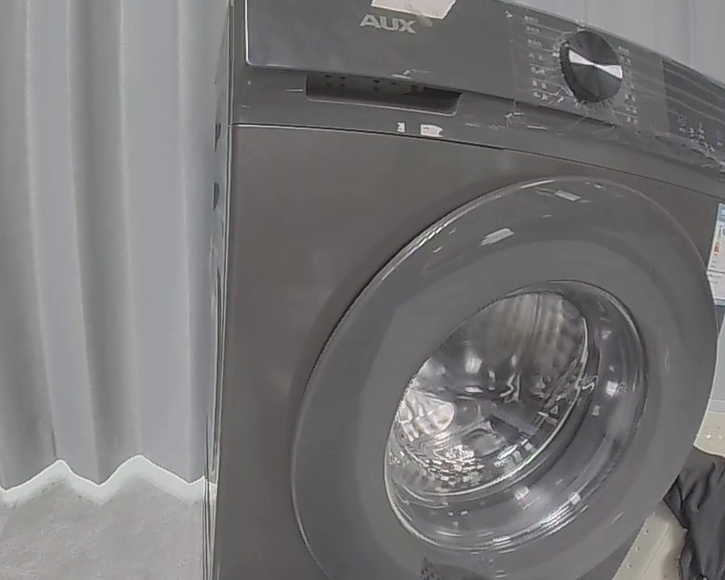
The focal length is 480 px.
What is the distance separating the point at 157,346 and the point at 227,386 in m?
0.545

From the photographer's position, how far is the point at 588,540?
53.4 centimetres

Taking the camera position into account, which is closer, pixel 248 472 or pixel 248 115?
pixel 248 115

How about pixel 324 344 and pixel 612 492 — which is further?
pixel 612 492

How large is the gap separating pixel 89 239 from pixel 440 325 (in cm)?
66.8

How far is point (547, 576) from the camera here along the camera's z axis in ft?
1.735

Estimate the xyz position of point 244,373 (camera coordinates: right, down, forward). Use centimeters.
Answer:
(-9.6, 7.0, 38.8)

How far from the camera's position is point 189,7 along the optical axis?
28.40 inches

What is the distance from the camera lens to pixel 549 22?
0.399 metres

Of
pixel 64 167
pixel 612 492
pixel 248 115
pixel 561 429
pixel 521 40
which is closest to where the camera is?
pixel 248 115

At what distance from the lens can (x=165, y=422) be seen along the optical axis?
0.900 metres

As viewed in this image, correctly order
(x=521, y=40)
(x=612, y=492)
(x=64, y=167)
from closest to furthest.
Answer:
(x=521, y=40) < (x=612, y=492) < (x=64, y=167)

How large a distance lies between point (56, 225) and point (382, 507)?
722 millimetres

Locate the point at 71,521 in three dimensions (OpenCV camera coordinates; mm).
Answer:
(-550, 469, 756)

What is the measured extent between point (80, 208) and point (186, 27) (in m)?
0.372

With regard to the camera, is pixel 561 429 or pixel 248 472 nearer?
pixel 248 472

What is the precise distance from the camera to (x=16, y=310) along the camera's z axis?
748 millimetres

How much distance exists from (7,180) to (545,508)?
98.3cm

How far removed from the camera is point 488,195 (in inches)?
15.03

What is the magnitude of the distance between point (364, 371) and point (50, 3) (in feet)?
2.633

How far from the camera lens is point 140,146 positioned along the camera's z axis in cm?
76.6

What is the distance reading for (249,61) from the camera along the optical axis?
0.315 m

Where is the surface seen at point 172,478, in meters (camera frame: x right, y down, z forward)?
(-0.401, 0.422, 0.948)
